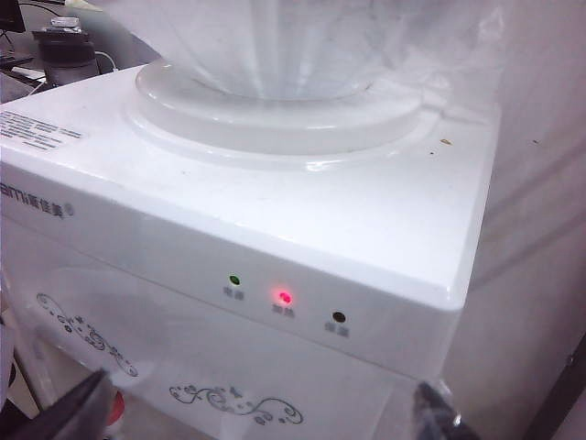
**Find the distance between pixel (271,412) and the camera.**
~213 mm

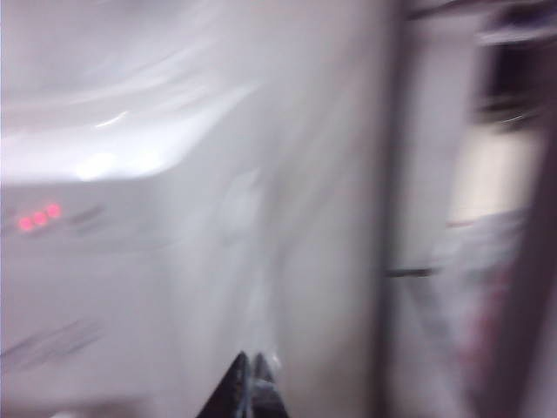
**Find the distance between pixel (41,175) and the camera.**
~196 mm

